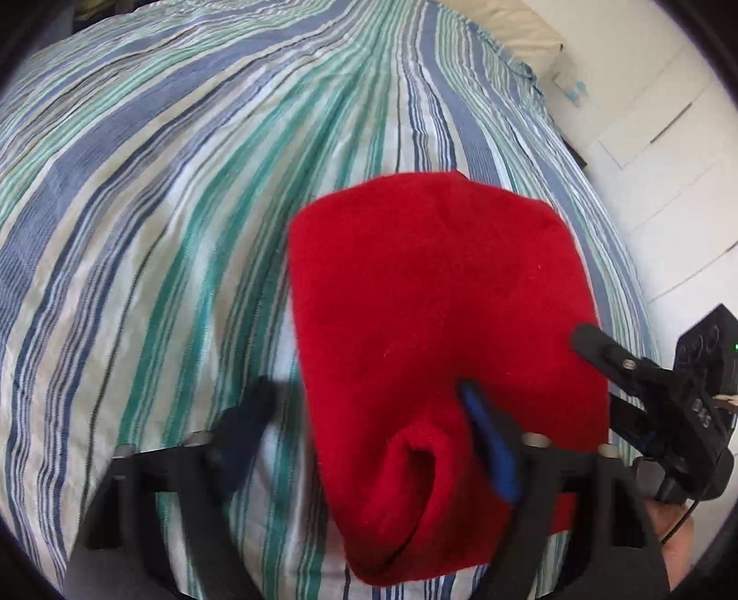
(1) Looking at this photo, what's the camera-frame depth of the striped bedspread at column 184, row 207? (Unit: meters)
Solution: ~0.120 metres
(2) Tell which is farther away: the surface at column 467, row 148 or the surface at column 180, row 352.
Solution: the surface at column 467, row 148
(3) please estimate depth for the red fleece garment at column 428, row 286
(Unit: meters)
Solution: ~0.121 metres
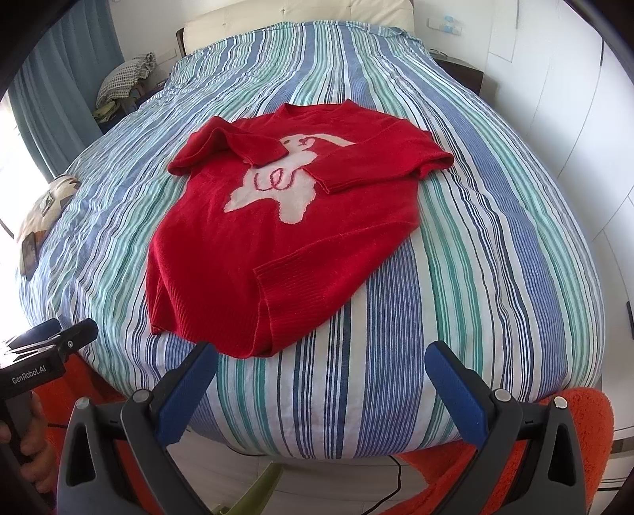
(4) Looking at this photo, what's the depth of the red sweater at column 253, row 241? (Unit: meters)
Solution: ~0.253 metres
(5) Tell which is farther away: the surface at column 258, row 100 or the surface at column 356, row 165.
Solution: the surface at column 258, row 100
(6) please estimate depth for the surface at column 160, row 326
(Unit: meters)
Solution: ~0.212 metres
